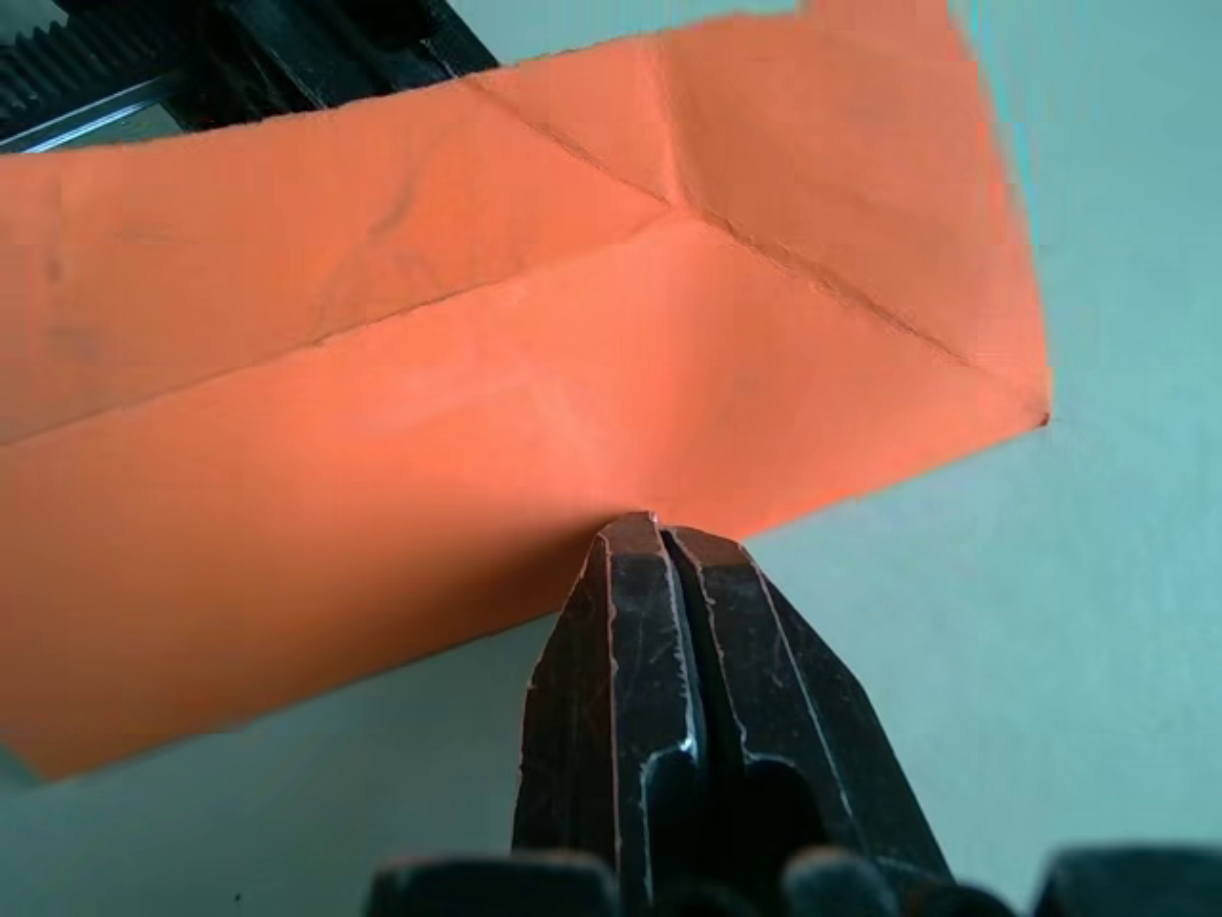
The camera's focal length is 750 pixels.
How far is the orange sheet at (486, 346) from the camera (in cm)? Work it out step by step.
Real size ≈ 6.7 cm
Endpoints: (436, 88), (538, 613)
Size in the image = sqrt((538 - 436)^2 + (613 - 88)^2) = 535 px
Depth = focal length * real size / size in the image = 750 * 6.7 / 535 = 9.4 cm
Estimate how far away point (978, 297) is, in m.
0.107
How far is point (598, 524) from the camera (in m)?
0.101
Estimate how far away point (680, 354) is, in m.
0.100
